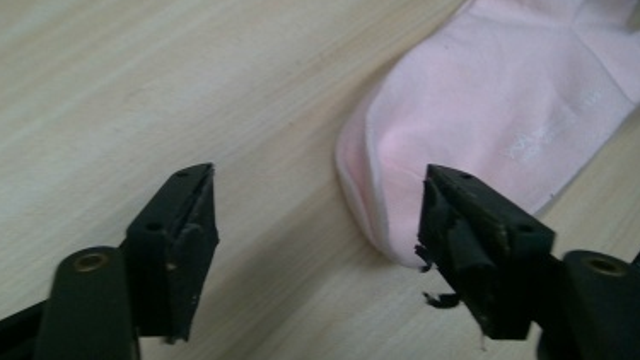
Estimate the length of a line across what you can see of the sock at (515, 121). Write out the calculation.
Actual span ≈ 8.6 cm
Opposite edges: (430, 36), (570, 176)
Span in pixels = √((570 - 430)² + (176 - 36)²) = 198 px
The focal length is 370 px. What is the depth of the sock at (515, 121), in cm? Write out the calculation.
Depth = focal length × actual span / span in pixels = 370 × 8.6 / 198 = 16.1 cm
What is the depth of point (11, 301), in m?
0.116
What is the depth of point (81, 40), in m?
0.146
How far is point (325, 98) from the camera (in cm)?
15.5
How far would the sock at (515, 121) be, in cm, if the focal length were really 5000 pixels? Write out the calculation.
Depth = focal length × actual span / span in pixels = 5000 × 8.6 / 198 = 217.2 cm
